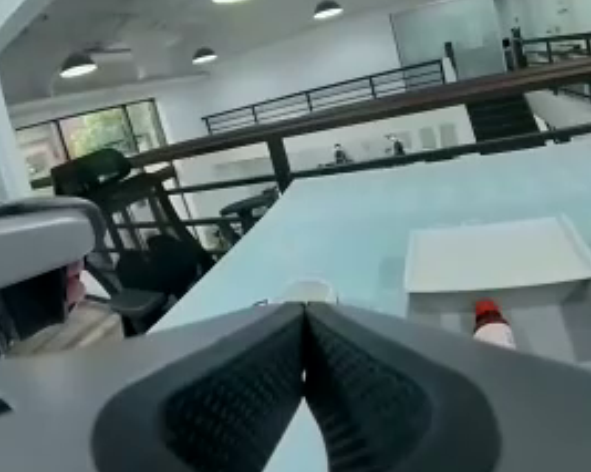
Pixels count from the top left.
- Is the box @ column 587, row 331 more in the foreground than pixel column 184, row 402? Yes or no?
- no
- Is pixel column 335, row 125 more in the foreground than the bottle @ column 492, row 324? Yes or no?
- no
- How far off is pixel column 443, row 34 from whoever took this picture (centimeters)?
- approximately 537.8cm
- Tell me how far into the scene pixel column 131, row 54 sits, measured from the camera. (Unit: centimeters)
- approximately 451.6cm
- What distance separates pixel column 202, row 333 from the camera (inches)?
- approximately 3.7in
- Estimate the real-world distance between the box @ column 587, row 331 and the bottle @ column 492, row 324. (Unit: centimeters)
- approximately 12.5cm
